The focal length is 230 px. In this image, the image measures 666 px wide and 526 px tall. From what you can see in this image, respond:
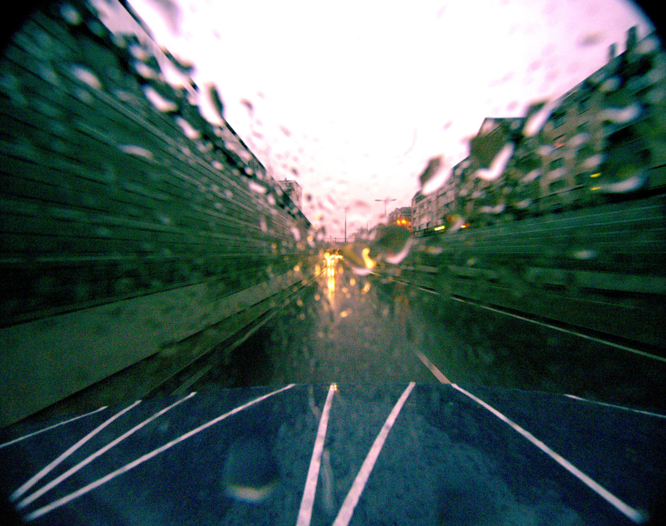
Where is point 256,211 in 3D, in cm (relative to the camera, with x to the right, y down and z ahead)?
(-282, -196, 845)

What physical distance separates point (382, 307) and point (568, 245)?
1373 centimetres

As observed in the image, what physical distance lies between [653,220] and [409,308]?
1200 centimetres

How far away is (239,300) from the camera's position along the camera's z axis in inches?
266

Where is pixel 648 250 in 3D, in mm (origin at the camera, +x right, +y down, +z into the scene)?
(14053, -703, 10470)

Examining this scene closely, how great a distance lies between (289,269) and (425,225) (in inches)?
2534

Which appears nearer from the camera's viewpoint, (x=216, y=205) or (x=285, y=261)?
(x=216, y=205)

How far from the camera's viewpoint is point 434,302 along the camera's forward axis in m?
9.31

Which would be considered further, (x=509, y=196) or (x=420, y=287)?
(x=509, y=196)

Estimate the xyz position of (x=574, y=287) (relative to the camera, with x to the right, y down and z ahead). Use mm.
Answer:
(14003, 1289, 13660)

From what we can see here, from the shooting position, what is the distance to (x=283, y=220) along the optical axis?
41.7 feet

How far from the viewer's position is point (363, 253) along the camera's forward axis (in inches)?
1879

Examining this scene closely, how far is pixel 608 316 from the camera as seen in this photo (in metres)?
11.9

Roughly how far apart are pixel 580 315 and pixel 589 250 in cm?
364

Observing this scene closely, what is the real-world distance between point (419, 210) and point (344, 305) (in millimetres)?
73979

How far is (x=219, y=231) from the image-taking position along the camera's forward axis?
5782 millimetres

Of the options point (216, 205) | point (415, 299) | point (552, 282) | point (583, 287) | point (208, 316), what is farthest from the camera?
point (552, 282)

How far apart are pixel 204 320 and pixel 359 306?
5451 mm

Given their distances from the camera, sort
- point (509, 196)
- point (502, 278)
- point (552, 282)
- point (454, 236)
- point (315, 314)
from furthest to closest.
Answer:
point (509, 196) > point (454, 236) > point (502, 278) > point (552, 282) > point (315, 314)

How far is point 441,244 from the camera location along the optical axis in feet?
102

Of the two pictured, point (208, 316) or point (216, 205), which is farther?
point (216, 205)

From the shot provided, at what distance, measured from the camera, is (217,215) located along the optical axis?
221 inches

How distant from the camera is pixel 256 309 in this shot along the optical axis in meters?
8.18
